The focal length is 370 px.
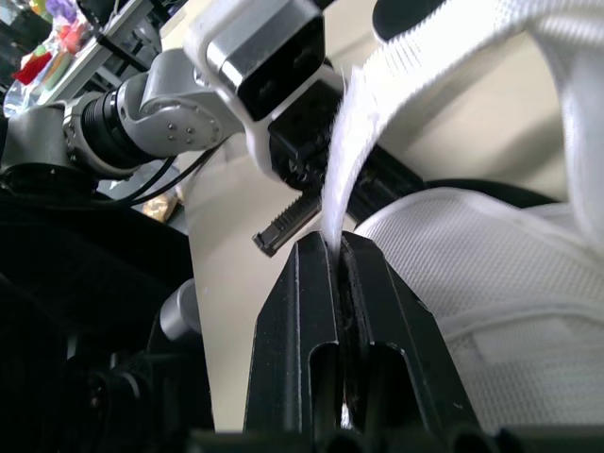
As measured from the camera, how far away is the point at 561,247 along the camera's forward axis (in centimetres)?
10.2

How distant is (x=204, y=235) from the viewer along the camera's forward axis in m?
0.294

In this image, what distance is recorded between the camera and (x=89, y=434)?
0.279 m

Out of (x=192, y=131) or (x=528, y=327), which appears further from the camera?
(x=192, y=131)

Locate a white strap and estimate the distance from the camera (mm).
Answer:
(377, 105), 78 mm

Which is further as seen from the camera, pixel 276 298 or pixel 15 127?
pixel 15 127

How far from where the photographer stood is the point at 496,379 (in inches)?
3.20

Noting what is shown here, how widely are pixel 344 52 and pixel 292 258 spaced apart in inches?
10.17

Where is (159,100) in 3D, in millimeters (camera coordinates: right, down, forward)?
(-87, -77, 224)

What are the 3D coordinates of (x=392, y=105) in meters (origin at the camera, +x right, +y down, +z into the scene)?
(0.018, -0.025, 0.075)

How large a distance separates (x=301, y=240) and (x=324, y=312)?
0.023m

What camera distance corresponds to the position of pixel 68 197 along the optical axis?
29.2 centimetres

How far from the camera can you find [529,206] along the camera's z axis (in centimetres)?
14.4

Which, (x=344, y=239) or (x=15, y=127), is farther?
(x=15, y=127)

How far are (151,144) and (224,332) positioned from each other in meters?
0.134

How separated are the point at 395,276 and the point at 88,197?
30.9 centimetres

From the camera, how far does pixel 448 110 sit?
8.23 inches

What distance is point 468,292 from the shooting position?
0.344 feet
